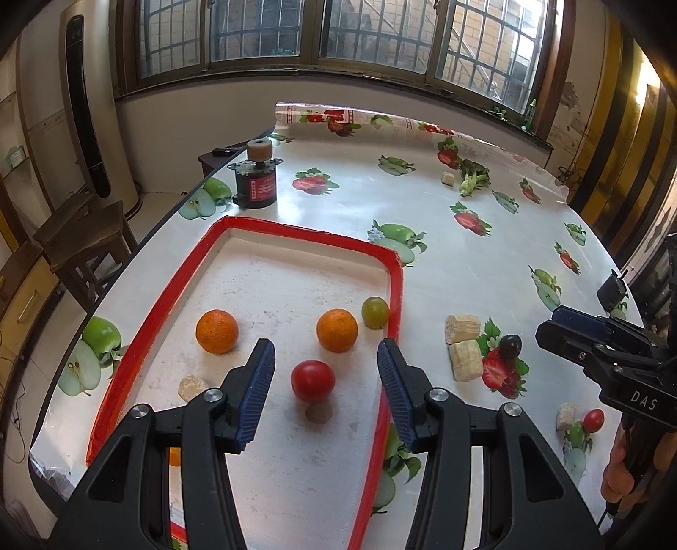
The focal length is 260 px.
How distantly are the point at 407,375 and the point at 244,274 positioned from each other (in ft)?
0.689

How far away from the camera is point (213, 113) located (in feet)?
3.916

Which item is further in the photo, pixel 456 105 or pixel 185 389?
pixel 456 105

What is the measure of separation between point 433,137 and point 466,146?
90 mm

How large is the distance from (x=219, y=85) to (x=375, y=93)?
845 mm

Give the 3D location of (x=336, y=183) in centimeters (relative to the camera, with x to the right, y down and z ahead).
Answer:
(1.8, -15.3, 40.4)

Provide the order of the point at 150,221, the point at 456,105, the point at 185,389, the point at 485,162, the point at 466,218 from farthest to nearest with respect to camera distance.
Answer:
the point at 150,221, the point at 456,105, the point at 485,162, the point at 466,218, the point at 185,389

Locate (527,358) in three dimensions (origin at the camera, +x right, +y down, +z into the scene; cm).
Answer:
(22.9, 9.2, 21.9)

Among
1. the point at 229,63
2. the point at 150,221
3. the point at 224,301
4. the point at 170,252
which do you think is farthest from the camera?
the point at 150,221

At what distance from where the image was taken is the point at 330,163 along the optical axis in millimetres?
455

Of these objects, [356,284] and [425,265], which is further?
[425,265]

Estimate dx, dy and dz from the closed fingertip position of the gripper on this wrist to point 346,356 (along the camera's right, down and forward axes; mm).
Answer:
(18, 33, 83)

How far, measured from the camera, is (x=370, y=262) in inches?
11.01

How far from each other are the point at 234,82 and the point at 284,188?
1.203 m

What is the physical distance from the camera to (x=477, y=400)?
19.0 cm

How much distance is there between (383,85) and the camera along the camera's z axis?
977 mm

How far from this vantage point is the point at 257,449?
155mm

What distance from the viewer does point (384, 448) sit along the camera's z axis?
14.0 cm

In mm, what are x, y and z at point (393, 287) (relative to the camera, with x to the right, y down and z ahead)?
(67, 9, 249)

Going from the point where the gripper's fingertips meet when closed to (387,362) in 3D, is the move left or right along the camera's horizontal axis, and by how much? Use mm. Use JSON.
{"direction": "right", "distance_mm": 26}

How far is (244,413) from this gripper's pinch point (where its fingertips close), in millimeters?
64

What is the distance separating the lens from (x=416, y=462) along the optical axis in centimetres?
15.5

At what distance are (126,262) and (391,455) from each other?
1.052 feet

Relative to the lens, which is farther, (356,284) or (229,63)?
(229,63)

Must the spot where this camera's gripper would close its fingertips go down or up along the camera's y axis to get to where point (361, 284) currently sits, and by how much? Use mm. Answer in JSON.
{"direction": "up", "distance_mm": 28}

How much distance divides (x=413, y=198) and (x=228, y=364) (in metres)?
0.363

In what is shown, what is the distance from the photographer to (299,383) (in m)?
0.171
